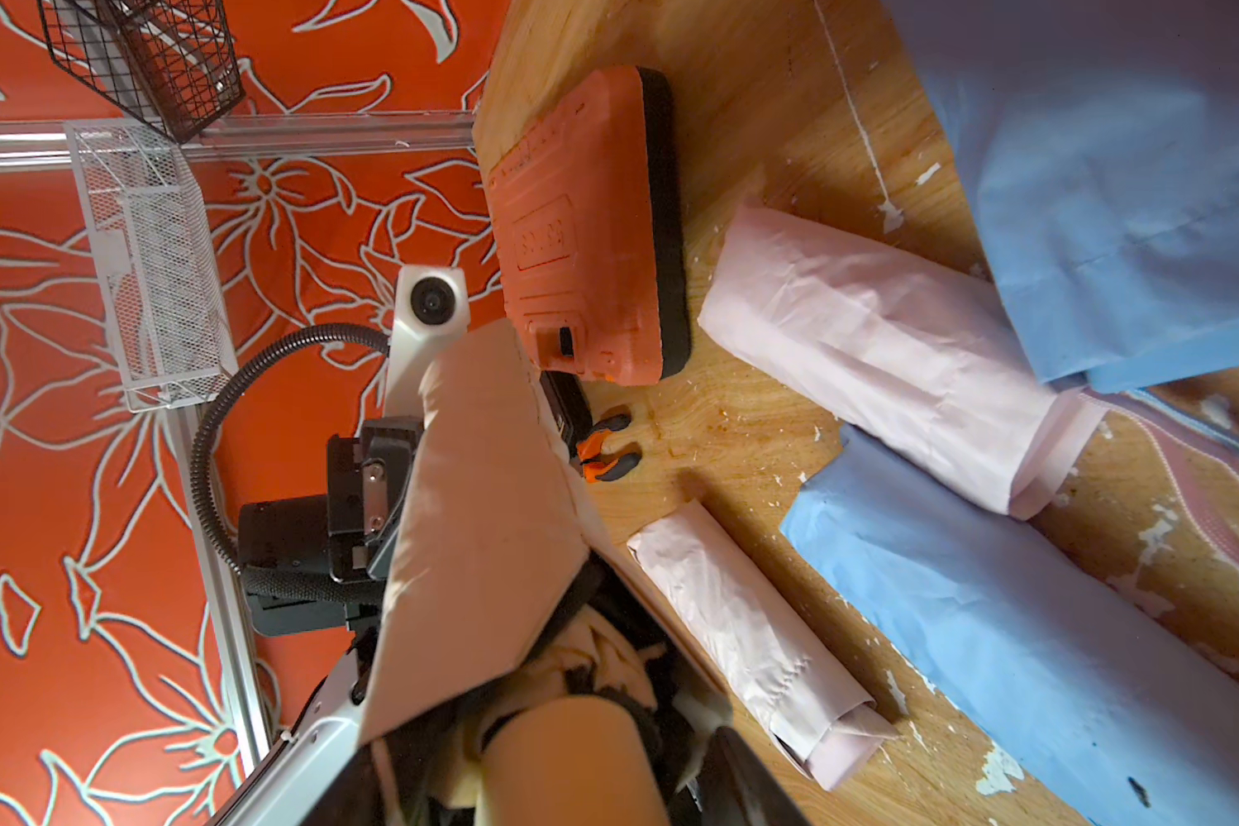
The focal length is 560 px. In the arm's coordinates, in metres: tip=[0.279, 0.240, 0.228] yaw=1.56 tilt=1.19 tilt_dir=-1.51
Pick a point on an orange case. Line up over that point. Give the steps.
Orange case: at (583, 188)
Going straight down, the gripper lands at: (1238, 489)
Offset right in the image ≈ -0.325 m
Offset up in the image ≈ 0.040 m
Image right, in the arm's axes = (cos(yaw), sin(yaw)) = (cos(1.56), sin(1.56)) = (0.011, 1.000)
Image up, in the arm's axes = (-sin(yaw), cos(yaw)) = (-1.000, 0.011)
Move = offset right × image right + offset up × image up = -0.325 × (0.011, 1.000) + 0.040 × (-1.000, 0.011) = (-0.044, -0.325) m
New position = tip + move = (0.279, 0.240) + (-0.044, -0.325) = (0.235, -0.085) m
Distance to move = √((-0.044)² + (-0.325)²) = 0.328 m
Lined up before moving (within 0.02 m)? 0.328 ≥ 0.02, so no
